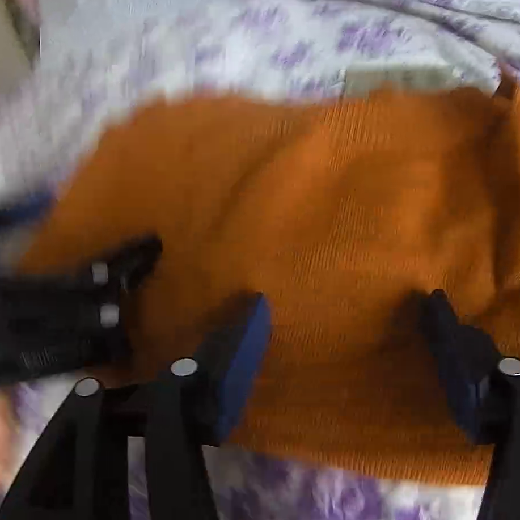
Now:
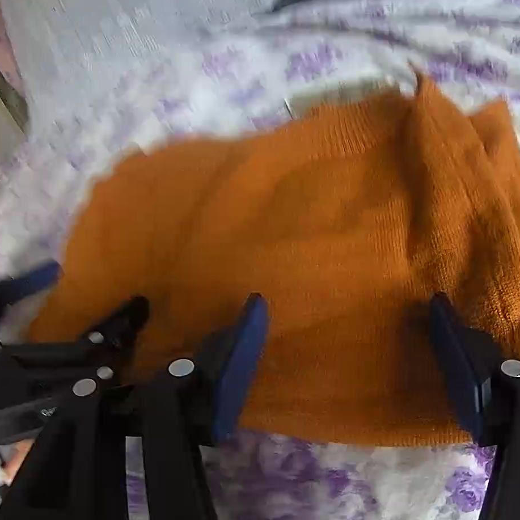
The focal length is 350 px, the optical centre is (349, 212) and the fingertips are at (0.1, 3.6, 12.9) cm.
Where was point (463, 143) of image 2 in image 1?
out of view
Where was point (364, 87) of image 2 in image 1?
[432, 77]
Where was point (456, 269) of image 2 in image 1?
out of view
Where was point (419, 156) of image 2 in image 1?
[513, 168]
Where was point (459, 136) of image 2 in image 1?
out of view
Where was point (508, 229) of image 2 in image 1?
out of view
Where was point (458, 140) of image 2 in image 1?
out of view
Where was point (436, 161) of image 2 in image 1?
out of view
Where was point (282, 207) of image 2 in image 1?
[342, 188]
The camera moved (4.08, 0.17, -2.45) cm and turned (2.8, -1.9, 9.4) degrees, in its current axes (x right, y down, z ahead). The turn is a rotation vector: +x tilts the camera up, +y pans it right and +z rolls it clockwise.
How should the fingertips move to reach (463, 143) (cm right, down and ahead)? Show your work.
Match in image 1: out of view, so can't triangulate
Depth by eye ≈ 16.0 cm
Right of the camera ≈ 5.5 cm
Down from the camera ≈ -3.3 cm
From the fingertips = (right, down, depth) - fingertips = (5.5, -3.3, 16.0) - (0.1, 3.6, 12.9) = (5.4, -6.9, 3.1) cm
Between the fingers? no
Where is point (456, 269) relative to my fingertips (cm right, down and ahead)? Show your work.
Match in image 1: out of view, so can't triangulate
Depth by eye ≈ 12.6 cm
Right of the camera ≈ 4.0 cm
Down from the camera ≈ 2.1 cm
From the fingertips = (right, down, depth) - fingertips = (4.0, 2.1, 12.6) - (0.1, 3.6, 12.9) = (3.9, -1.5, -0.3) cm
Between the fingers? maybe
